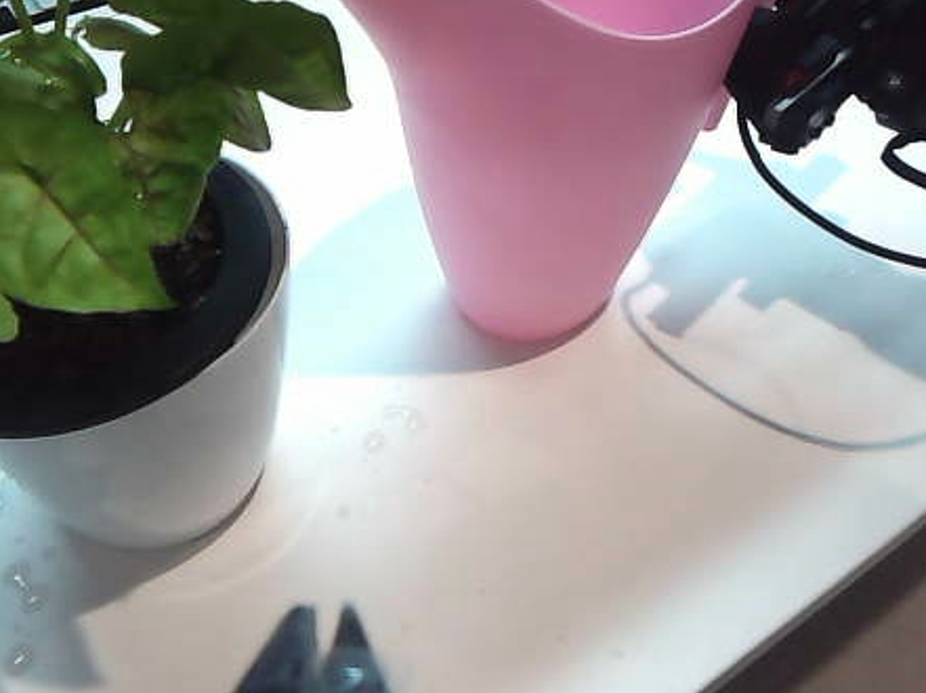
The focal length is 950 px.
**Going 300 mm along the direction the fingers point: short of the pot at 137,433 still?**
no

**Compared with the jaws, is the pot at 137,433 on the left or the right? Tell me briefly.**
Left!

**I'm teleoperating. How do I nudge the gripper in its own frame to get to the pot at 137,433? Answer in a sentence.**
Go 79 mm to the left, 109 mm down and 166 mm forward.

